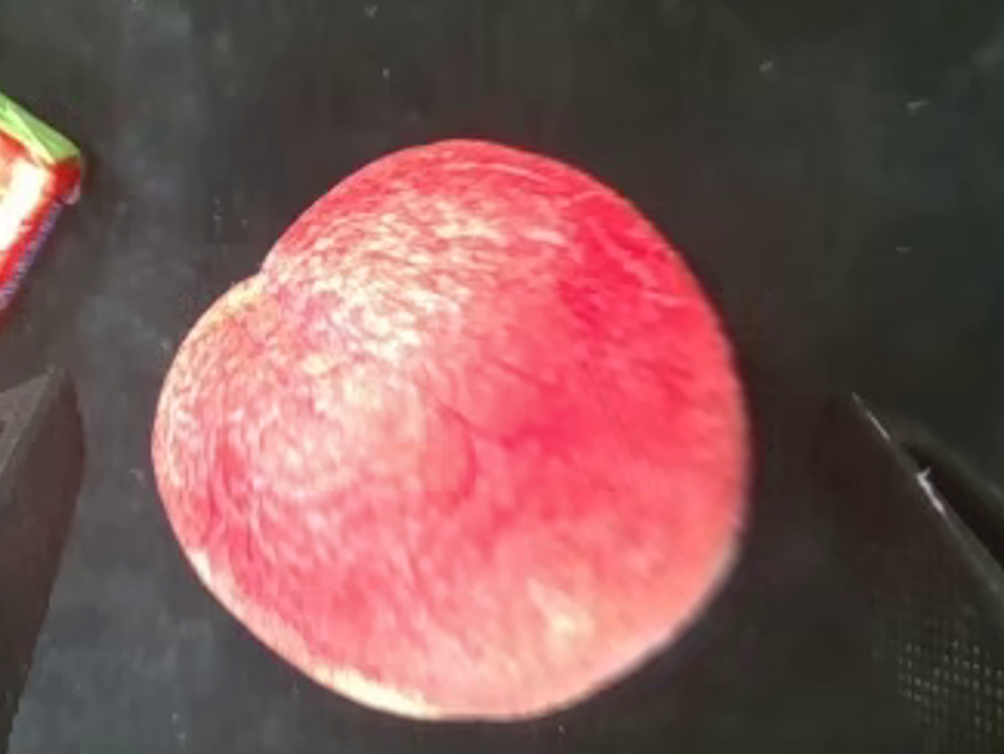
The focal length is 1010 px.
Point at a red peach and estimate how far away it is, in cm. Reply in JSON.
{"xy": [452, 427], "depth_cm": 9.1}
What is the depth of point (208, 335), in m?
0.106
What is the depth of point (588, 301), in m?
0.096
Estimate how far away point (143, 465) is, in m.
0.163
